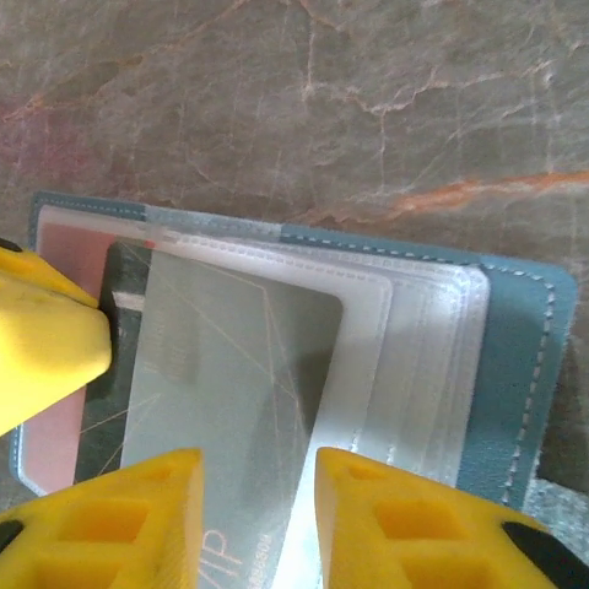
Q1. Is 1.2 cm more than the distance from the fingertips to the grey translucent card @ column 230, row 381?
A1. no

